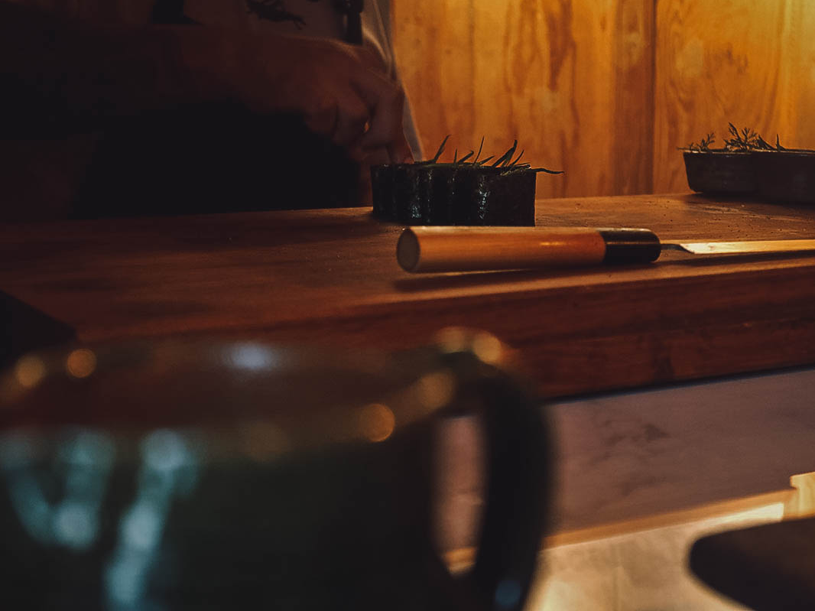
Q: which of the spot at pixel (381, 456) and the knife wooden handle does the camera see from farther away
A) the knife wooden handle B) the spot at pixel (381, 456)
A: A)
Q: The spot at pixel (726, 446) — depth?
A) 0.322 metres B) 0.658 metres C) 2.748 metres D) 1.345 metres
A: B)
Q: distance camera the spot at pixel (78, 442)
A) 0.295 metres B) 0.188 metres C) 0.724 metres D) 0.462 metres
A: D)
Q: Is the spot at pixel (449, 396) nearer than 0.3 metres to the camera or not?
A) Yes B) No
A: B)
